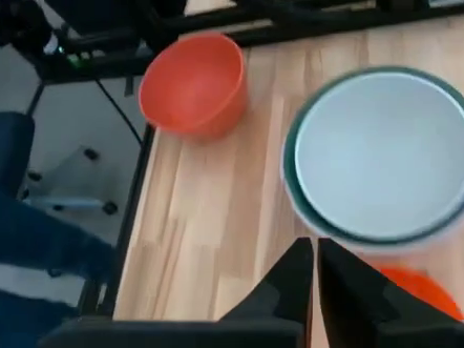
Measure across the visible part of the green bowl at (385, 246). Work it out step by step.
Actual size: about 16.4 cm
Opposite edges: (352, 73), (416, 244)
Size in the image = sqrt((416 - 352)^2 + (244 - 73)^2) = 183 px
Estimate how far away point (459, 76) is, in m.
0.410
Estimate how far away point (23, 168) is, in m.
1.355
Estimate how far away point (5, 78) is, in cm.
242.8
